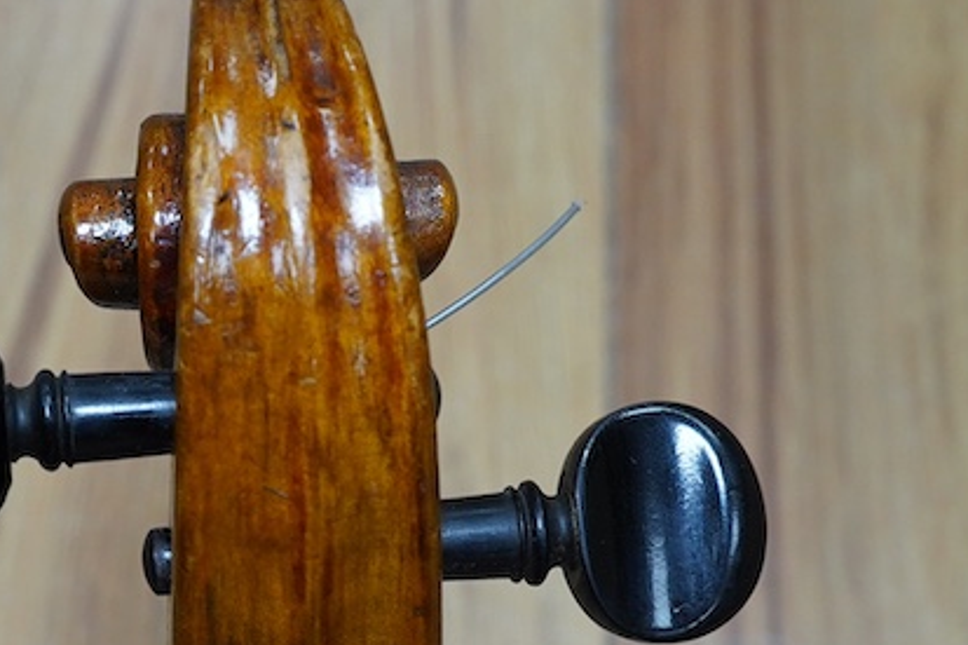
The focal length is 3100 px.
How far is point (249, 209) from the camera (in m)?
0.269
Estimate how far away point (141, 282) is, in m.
0.279
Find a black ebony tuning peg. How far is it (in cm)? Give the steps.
Pixel: (612, 526)
Endpoints: (144, 559), (762, 517)
Apparent span = √((762 − 144)² + (559 − 517)²) = 619 px
Actual span ≈ 5.7 cm
Distance from the camera = focal length × actual span / apparent span = 3100 × 5.7 / 619 = 28.5 cm
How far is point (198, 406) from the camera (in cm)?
27.6
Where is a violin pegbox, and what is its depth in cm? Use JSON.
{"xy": [296, 559], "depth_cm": 28.2}
